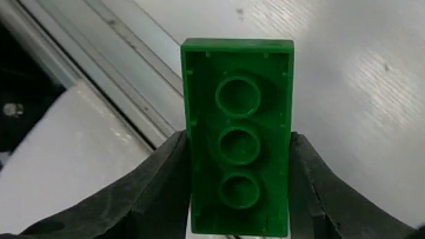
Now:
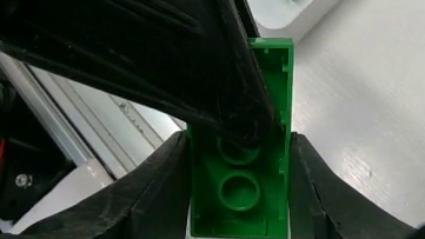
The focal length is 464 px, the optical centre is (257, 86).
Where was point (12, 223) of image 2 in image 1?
[8, 154]
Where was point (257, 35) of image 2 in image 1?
moved
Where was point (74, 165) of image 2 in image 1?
[63, 88]
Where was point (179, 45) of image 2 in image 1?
moved
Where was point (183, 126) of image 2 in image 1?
[173, 35]
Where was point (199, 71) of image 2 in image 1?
moved
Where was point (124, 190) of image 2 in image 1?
on the gripper
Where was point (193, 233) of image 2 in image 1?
on the gripper
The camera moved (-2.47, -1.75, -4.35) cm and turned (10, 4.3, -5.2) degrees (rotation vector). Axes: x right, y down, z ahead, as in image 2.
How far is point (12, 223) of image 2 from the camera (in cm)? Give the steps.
Match in image 1: (8, 154)
Lens distortion: small
Without the rotation = (8, 154) rotated by (-10, -4.3, 5.2) degrees = (-59, 218)
Disparity in x = -59 - 12 = -71 px
Pixels from centre = -59 - 257 = -316 px
Depth = (focal length * move right - pixels from centre * move ahead) / disparity = (464 * (-2.47) - (-316) * (-4.35)) / (-71) = (-1146.08 - 1374.6) / (-71) = -2520.68 / (-71) = 35.5 cm
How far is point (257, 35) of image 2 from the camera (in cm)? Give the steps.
Match in image 1: it moved, so can't triangulate
Estimated depth: about 14.6 cm
